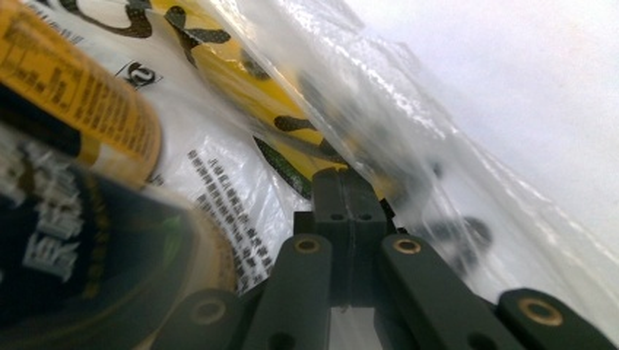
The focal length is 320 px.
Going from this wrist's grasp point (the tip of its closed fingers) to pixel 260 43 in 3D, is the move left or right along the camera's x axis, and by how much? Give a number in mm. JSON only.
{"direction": "left", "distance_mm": 28}

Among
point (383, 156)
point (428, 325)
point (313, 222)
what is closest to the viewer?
point (428, 325)

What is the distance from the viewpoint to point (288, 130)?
125 mm

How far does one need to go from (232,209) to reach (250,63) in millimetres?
58

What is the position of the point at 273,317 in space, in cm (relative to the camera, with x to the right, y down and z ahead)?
(-0.6, 2.3, 5.2)

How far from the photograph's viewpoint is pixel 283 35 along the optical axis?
0.425 ft

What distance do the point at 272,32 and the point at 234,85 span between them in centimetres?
2.7

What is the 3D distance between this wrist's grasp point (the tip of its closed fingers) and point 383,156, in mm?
22

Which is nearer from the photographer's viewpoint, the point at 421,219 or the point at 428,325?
the point at 428,325

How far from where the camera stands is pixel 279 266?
6.4 cm

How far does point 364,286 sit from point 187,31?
11.5cm

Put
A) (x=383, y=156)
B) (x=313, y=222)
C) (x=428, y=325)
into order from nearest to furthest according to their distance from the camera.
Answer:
(x=428, y=325) < (x=313, y=222) < (x=383, y=156)

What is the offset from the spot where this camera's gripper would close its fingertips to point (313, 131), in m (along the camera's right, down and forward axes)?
(-0.007, -0.023, 0.008)

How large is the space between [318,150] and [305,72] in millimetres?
32

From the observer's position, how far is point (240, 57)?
0.406ft

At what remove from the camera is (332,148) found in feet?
0.393

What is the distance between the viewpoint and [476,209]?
0.134 metres

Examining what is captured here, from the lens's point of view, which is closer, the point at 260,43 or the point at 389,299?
the point at 389,299

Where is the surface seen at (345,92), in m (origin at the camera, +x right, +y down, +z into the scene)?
(0.014, -0.032, 0.124)

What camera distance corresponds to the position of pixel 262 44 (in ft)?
0.415

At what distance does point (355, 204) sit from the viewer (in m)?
0.088

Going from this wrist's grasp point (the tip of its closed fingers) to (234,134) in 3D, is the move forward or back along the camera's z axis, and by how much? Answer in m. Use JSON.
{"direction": "forward", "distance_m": 0.034}

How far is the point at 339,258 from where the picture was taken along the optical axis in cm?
8.1

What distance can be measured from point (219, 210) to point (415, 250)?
0.083 m

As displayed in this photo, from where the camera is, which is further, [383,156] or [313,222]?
[383,156]

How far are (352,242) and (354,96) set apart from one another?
2.55 inches

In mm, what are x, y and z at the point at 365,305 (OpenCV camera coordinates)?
(15, 34, 82)
